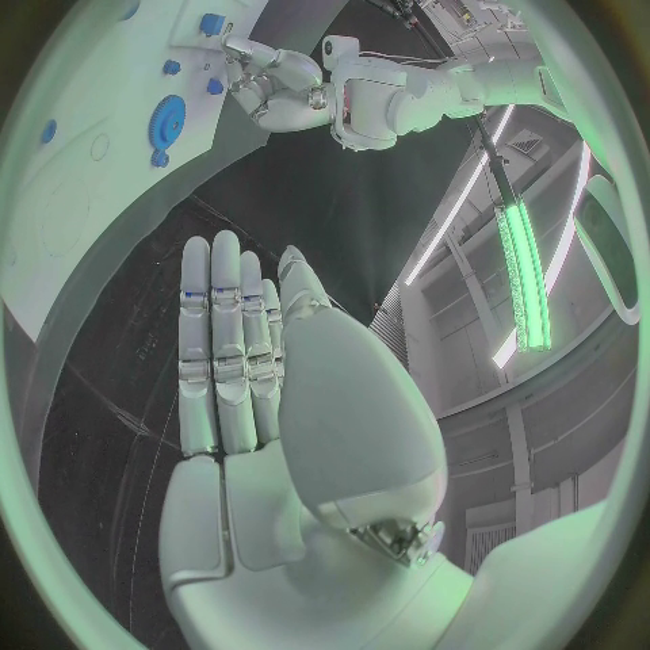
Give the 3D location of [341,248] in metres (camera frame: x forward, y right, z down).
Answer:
(1.108, 0.146, -0.383)

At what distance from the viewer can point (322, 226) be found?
101.6 cm

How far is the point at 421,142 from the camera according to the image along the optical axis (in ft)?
2.675

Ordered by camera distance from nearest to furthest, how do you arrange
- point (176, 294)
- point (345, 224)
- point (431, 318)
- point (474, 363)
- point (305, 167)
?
point (176, 294) → point (305, 167) → point (345, 224) → point (474, 363) → point (431, 318)

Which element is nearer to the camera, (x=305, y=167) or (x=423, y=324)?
(x=305, y=167)

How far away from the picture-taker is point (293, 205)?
0.920 metres

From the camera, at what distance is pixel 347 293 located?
1.291m

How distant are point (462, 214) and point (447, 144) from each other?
2.497 m

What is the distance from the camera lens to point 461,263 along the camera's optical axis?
2011 millimetres

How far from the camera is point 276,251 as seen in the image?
3.381 ft

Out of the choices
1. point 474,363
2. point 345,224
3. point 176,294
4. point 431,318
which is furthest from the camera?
point 431,318

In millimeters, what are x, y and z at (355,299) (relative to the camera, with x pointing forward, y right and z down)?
(1336, 272, -146)

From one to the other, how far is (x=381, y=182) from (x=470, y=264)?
2.255m

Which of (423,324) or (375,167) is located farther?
(423,324)

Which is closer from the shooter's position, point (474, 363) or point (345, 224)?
point (345, 224)

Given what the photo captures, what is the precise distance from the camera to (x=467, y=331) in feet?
7.026

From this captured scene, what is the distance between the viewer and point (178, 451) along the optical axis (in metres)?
0.489

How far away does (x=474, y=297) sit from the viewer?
5.622 feet

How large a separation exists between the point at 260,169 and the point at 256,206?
0.527 feet

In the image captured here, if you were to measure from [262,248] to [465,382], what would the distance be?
8.747 ft

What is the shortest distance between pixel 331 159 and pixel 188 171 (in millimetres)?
808

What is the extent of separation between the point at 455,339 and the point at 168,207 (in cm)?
309.8

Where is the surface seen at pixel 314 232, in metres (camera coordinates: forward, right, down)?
(1.024, -0.023, -0.435)
